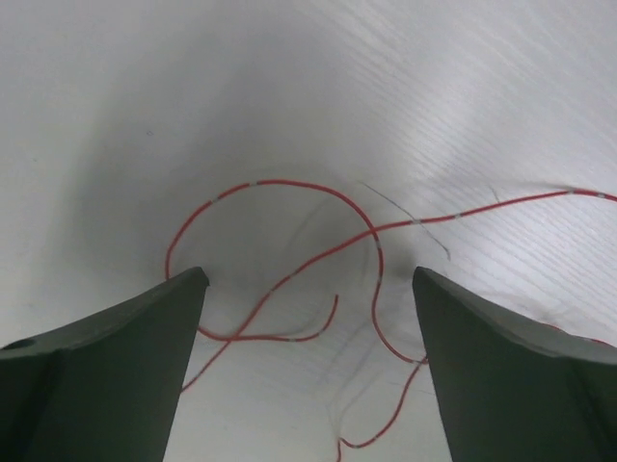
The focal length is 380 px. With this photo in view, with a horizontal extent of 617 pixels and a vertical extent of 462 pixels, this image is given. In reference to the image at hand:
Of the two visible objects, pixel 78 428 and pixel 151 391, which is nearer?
pixel 78 428

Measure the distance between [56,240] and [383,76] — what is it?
13.6 cm

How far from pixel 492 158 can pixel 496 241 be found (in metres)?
0.034

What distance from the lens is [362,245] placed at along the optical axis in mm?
149

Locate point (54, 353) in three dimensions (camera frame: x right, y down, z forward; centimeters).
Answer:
(-4.6, 2.1, 6.7)

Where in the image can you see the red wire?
(288,279)

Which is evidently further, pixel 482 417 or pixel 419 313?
pixel 419 313

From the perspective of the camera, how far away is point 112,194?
138 mm

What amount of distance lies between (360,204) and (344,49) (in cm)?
5.4

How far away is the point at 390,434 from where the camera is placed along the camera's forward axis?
0.622ft

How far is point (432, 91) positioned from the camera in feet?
0.417

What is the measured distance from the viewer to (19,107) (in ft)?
0.413

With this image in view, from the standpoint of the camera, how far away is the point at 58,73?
122 mm

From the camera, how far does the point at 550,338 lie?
8.0cm

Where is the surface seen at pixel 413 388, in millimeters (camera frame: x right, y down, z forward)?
(49, 73, 178)

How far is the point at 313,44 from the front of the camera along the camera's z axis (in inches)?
4.75

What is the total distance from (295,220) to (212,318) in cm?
5.7

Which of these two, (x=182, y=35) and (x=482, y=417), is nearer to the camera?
(x=482, y=417)
